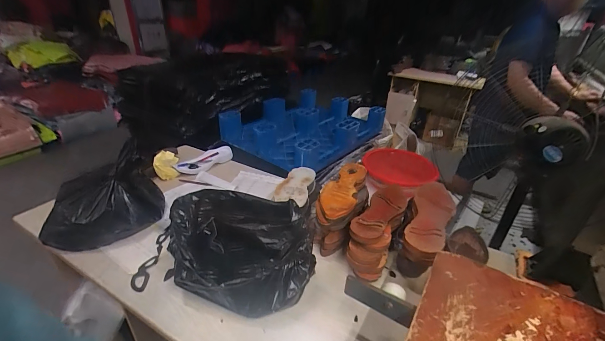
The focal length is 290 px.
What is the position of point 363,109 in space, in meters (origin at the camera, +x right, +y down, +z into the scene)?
(0.458, -0.458, 2.200)

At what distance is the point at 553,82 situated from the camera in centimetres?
183.6

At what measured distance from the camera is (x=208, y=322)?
0.645 metres

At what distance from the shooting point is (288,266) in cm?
63.4

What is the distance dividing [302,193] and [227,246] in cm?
26.7

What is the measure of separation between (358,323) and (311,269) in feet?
0.515

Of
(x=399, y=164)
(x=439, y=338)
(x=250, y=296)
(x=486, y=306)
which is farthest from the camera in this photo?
(x=399, y=164)

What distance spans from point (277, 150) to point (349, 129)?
403 mm

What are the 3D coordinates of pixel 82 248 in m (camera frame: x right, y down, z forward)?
(-0.596, 0.210, 0.789)

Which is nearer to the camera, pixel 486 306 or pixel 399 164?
pixel 486 306

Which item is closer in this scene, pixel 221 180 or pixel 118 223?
pixel 118 223

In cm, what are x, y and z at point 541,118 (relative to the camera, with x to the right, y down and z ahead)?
(80.1, -17.3, 97.8)

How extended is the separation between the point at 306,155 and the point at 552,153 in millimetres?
825

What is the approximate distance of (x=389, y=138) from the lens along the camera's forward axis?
2067mm

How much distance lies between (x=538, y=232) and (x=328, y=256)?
1.860 meters

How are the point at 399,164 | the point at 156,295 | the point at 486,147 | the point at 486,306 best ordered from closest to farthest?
the point at 486,306 → the point at 156,295 → the point at 486,147 → the point at 399,164

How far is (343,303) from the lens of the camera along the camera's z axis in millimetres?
689

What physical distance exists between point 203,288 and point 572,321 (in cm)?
66.3

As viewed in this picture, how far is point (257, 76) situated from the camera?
1821 mm

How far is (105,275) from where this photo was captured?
0.739 meters

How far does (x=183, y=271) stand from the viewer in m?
0.631

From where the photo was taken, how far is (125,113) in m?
1.840

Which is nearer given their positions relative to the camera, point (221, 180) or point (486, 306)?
point (486, 306)
